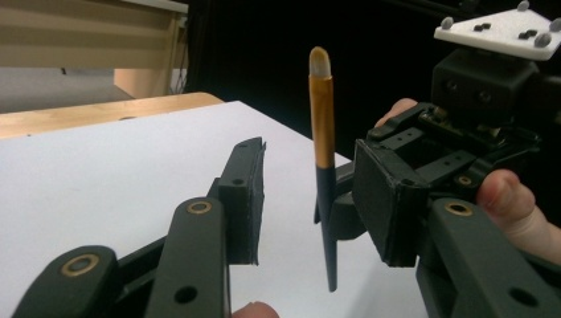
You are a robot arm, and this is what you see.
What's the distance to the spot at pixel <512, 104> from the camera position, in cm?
approximately 14.2 centimetres
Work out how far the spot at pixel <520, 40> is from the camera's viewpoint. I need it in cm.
approximately 13.2 centimetres
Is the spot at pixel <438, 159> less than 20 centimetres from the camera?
yes
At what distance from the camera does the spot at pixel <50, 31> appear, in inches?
approximately 50.3 inches
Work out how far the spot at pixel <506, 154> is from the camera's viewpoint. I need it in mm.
approximately 148 millimetres
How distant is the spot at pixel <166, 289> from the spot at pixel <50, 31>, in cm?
approximately 169.9 centimetres
